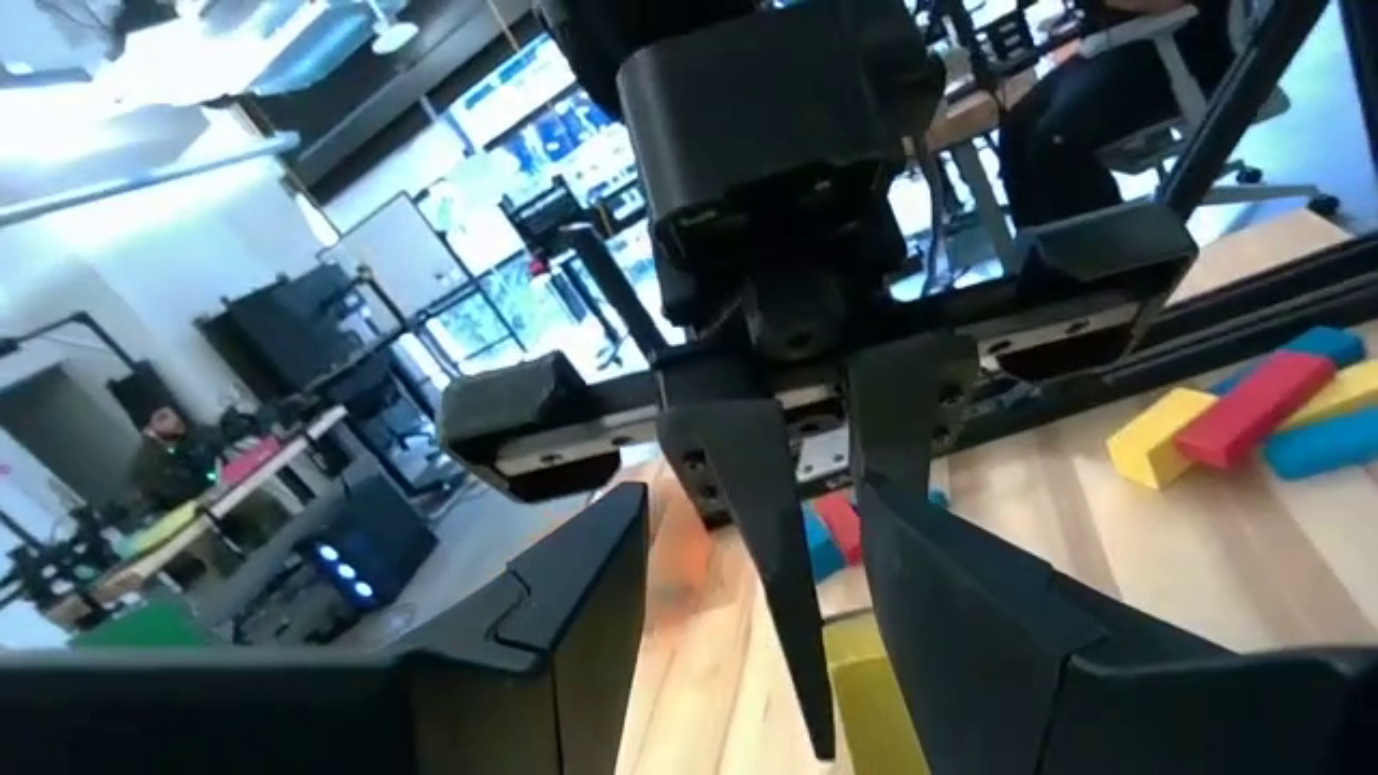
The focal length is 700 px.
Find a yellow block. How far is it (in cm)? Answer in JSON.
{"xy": [1150, 463], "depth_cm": 42.0}
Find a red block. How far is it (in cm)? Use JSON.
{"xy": [1217, 440], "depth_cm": 39.9}
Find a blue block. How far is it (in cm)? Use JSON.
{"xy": [1327, 343], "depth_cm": 42.0}
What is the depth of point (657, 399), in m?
0.173
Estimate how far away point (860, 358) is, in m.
0.159
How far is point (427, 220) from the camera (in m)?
4.699
